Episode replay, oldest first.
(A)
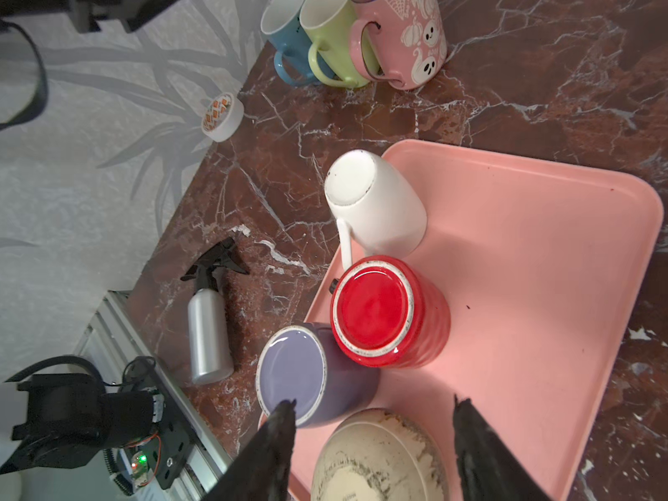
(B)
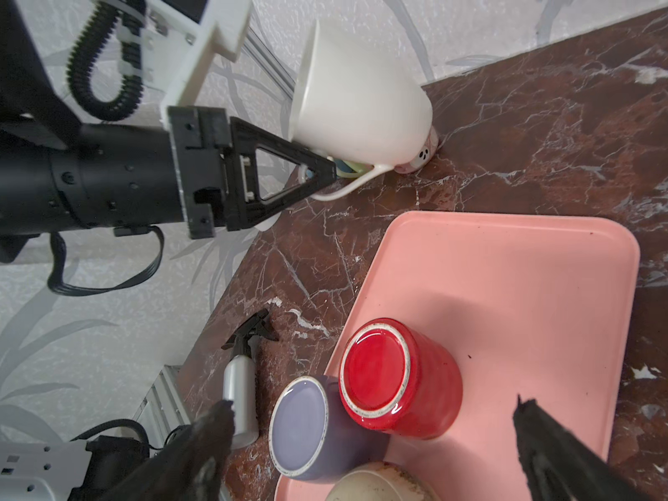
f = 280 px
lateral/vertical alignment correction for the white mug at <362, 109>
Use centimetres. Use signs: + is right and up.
[-0.4, +8.3]
